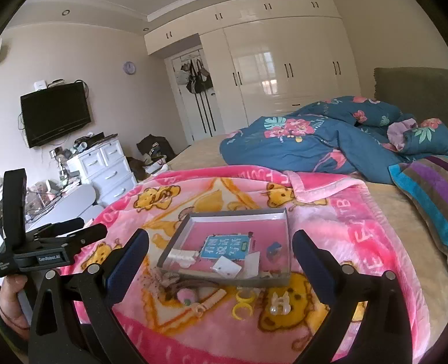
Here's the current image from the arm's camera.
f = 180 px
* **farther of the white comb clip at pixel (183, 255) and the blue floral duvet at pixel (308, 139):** blue floral duvet
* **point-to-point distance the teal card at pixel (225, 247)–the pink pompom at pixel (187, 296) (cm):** 17
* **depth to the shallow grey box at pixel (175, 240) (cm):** 47
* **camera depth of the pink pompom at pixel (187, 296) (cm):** 29
